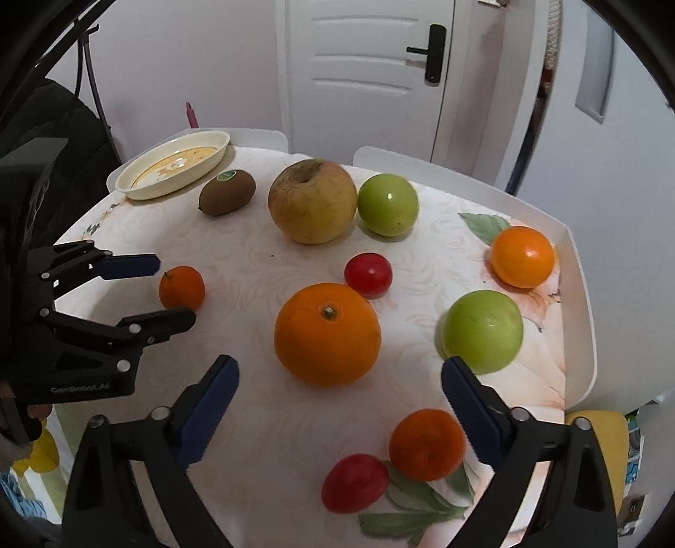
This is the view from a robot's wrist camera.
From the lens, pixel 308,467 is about 4.3 in away.
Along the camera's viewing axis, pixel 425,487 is 4.0 in out.
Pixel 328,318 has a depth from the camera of 4.6 in.
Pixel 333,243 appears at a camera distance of 8.4 in.
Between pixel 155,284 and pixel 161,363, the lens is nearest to pixel 161,363.
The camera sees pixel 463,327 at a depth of 5.1 in.
